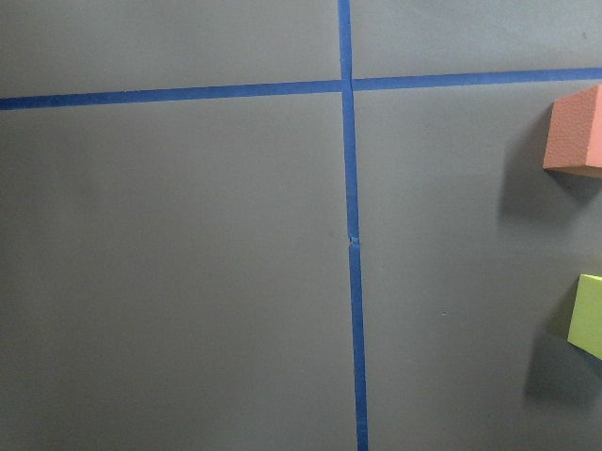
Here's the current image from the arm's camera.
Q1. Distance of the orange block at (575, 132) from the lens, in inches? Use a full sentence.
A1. The orange block at (575, 132) sits 13.3 in from the camera.

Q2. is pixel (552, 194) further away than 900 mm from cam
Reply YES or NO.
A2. NO

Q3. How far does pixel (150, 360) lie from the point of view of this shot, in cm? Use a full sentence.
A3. In camera coordinates, pixel (150, 360) has a depth of 38.9 cm.

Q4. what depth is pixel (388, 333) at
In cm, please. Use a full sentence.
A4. Seen from the camera, pixel (388, 333) lies at a depth of 38.9 cm.

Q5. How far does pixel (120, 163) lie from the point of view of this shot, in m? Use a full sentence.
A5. The distance between the lens and pixel (120, 163) is 0.377 m.

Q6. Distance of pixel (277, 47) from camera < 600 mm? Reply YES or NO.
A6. YES

